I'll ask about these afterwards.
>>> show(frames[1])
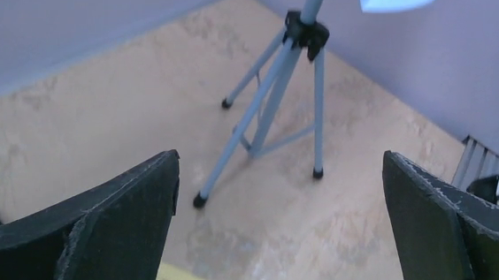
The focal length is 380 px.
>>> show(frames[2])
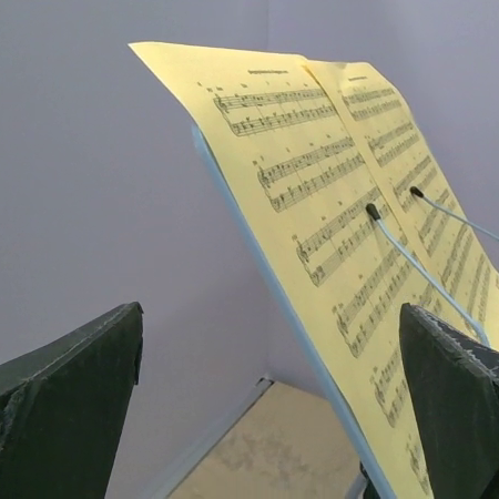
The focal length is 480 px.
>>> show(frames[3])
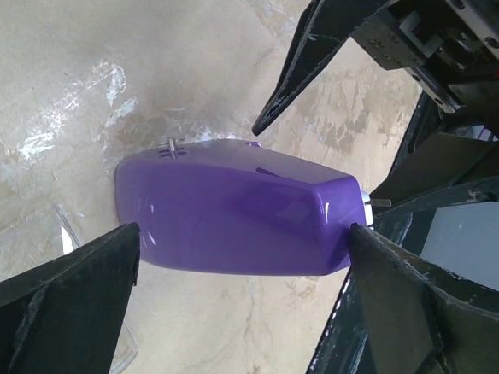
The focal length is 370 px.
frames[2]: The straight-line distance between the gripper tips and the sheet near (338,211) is 15 centimeters.
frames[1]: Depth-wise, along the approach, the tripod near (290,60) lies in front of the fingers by 28 centimeters.
